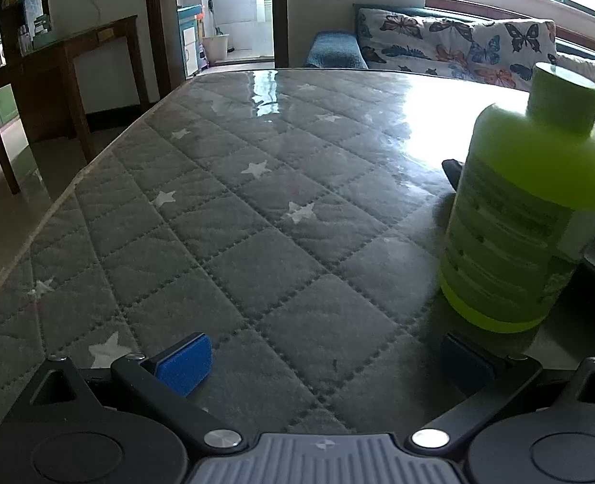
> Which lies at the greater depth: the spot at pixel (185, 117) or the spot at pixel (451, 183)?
The spot at pixel (185, 117)
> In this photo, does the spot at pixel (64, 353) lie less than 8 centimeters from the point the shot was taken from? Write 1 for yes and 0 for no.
0
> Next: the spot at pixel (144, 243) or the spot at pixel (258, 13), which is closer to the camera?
The spot at pixel (144, 243)
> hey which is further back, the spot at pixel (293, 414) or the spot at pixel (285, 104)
The spot at pixel (285, 104)
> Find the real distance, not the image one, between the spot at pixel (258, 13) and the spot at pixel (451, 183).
397.4 centimeters
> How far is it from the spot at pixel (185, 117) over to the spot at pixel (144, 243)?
23.5 centimeters
